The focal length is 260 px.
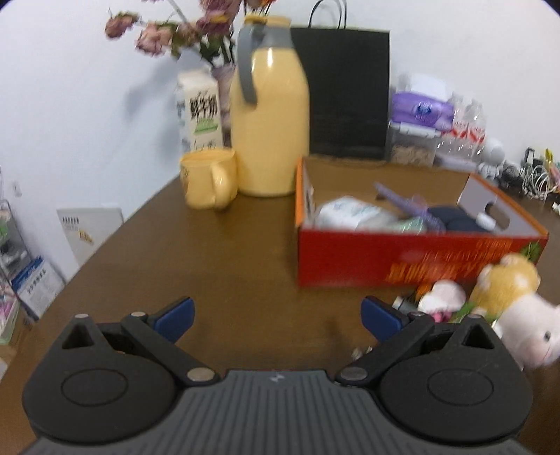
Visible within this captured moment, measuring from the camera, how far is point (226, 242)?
1.064 feet

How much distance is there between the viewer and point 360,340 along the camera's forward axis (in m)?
0.195

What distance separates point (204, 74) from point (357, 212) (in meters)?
0.415

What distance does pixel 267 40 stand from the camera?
0.325 m

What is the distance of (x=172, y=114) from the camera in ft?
2.041

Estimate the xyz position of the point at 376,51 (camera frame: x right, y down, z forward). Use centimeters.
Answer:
(19.5, -36.1, 39.7)

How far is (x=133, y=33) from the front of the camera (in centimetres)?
49.5

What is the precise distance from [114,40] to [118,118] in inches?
10.27

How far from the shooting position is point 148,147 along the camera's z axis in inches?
26.75

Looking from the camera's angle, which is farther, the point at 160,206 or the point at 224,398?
the point at 160,206

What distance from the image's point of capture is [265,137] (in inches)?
15.32

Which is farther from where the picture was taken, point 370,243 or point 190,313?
point 370,243

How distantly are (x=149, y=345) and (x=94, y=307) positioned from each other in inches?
8.79

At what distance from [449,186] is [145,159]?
788mm

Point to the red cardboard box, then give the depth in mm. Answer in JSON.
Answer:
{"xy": [403, 259], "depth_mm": 217}

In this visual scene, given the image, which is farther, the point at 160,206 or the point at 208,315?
the point at 160,206

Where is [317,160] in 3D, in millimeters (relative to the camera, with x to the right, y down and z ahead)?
(62, -115, 399)

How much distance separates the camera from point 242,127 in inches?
15.35
